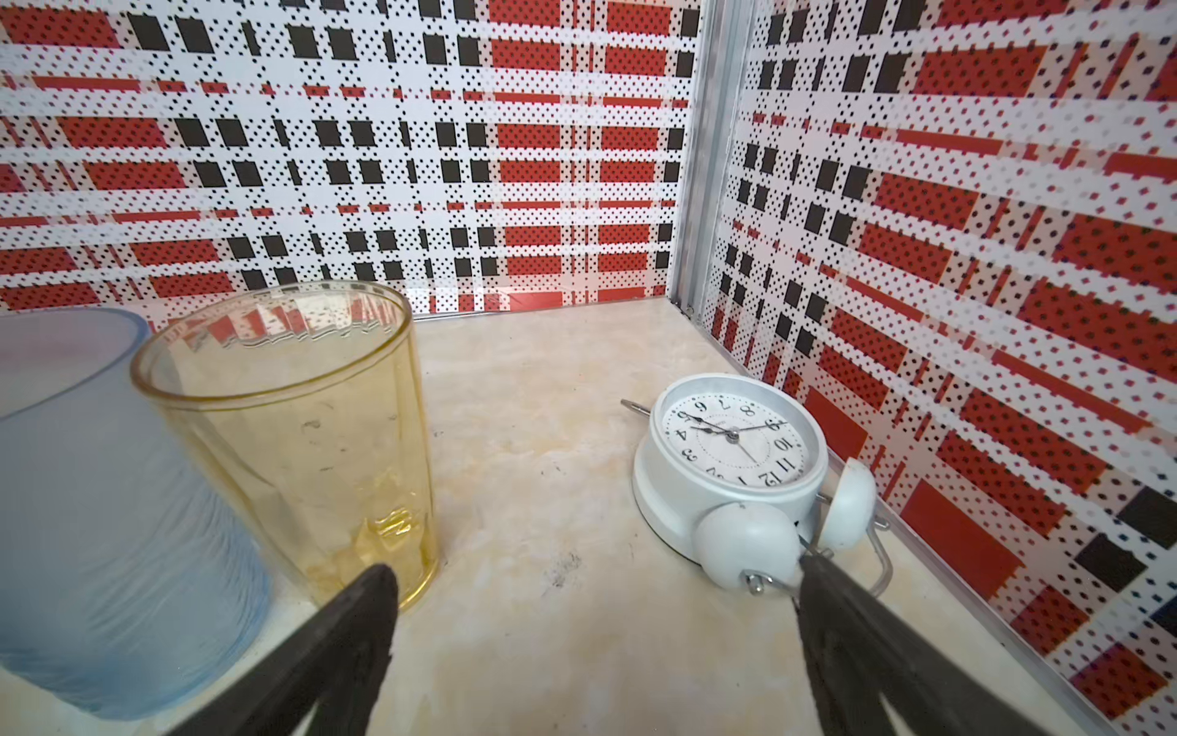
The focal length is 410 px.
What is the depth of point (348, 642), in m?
0.078
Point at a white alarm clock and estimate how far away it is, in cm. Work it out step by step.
Position in the image: (733, 458)
Opposite edges: (678, 551), (811, 415)
Span in pixels = sqrt((811 - 678)**2 + (551 - 415)**2) = 190 px
Physical span ~ 11.4 cm
Depth = focal length * physical span / span in pixels = 410 * 11.4 / 190 = 24.6 cm
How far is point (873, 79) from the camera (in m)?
0.307
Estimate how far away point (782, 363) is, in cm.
43.3
